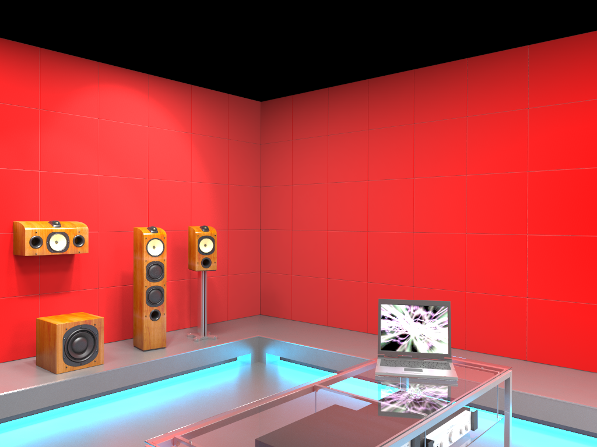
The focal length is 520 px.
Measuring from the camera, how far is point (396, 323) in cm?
247

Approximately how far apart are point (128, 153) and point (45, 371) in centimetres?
202

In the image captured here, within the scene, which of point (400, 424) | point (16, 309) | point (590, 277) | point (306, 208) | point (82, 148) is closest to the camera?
point (400, 424)

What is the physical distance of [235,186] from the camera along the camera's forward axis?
5762 millimetres

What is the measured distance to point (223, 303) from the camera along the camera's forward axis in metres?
5.64

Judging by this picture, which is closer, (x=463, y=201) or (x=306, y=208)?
(x=463, y=201)

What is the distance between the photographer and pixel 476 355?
424 cm

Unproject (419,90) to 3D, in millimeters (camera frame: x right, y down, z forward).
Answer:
(1100, -1212, 4703)

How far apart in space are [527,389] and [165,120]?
12.8 ft

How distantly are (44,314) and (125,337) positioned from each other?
794mm

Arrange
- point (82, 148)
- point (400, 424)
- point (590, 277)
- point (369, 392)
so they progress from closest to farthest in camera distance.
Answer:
point (400, 424) → point (369, 392) → point (590, 277) → point (82, 148)

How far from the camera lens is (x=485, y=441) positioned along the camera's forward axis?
3.18m

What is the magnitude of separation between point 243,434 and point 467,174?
3407 mm

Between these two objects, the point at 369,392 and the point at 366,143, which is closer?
the point at 369,392

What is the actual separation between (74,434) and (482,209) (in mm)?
3454

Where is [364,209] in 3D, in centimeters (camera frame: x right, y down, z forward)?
(65, -14, 510)

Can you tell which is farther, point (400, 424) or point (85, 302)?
point (85, 302)

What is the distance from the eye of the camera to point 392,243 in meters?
4.89

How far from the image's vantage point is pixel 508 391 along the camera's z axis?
7.68 feet

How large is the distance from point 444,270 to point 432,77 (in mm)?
1725

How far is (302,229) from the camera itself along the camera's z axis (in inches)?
222

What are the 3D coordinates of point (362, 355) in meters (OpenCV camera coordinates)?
(0.52, 1.08, 4.23)

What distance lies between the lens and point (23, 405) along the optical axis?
11.0ft
